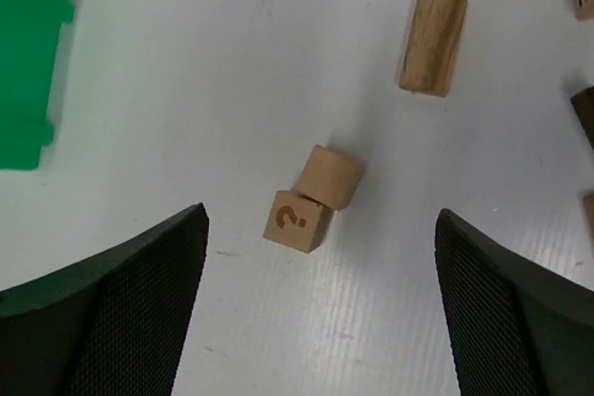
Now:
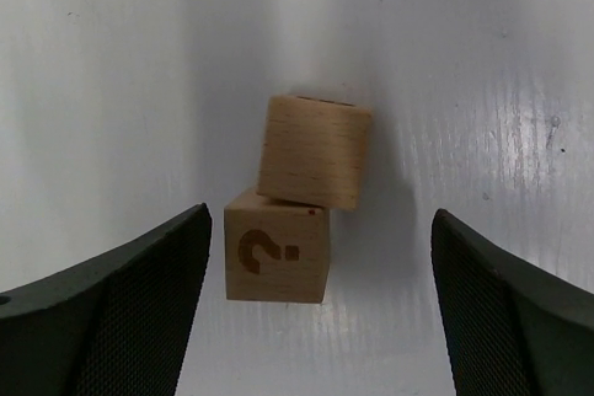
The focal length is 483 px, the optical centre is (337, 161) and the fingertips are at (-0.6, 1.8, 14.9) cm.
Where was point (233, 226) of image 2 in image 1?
[277, 201]
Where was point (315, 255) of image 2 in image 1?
[313, 227]
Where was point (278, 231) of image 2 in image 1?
[298, 210]
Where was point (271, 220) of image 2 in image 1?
[296, 204]
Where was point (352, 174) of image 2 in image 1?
[344, 193]
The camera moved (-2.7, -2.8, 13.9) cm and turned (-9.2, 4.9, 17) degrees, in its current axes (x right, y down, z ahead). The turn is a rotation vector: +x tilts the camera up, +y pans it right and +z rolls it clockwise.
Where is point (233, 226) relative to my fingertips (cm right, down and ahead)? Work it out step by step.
In image 1: (277, 201)
Lens distortion: small
Without the rotation = (277, 201) rotated by (9.2, -4.9, -17) degrees = (238, 147)
Parallax in y = 147 - 226 = -79 px
Pixels from centre = 147 - 161 = -14 px
Depth = (focal length * move down - pixels from centre * move ahead) / parallax = (483 * (-2.8) - (-14) * 13.9) / (-79) = (-1352.4 - (-194.6)) / (-79) = -1157.8 / (-79) = 14.7 cm
Right of the camera = (x - centre x) * depth / focal length = (233 - 337) * 14.7 / 483 = -3.2 cm
Down from the camera = (y - centre y) * depth / focal length = (226 - 161) * 14.7 / 483 = 2.0 cm
Offset = (right, down, depth) - fingertips = (-3.2, 2.0, 14.7) - (-0.6, 1.8, 14.9) = (-2.6, 0.2, -0.2) cm
Would the fingertips close on that exact spot? maybe
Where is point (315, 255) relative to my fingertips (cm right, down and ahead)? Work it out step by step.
In image 1: (313, 227)
Lens distortion: small
Without the rotation = (313, 227) rotated by (9.2, -4.9, -17) degrees = (281, 160)
Parallax in y = 160 - 255 = -95 px
Pixels from centre = 160 - 161 = -1 px
Depth = (focal length * move down - pixels from centre * move ahead) / parallax = (483 * (-2.8) - (-1) * 13.9) / (-95) = (-1352.4 - (-13.9)) / (-95) = -1338.5 / (-95) = 14.1 cm
Right of the camera = (x - centre x) * depth / focal length = (315 - 337) * 14.1 / 483 = -0.6 cm
Down from the camera = (y - centre y) * depth / focal length = (255 - 161) * 14.1 / 483 = 2.7 cm
Offset = (right, down, depth) - fingertips = (-0.6, 2.7, 14.1) - (-0.6, 1.8, 14.9) = (0.0, 0.9, -0.8) cm
Would the fingertips close on that exact spot? yes
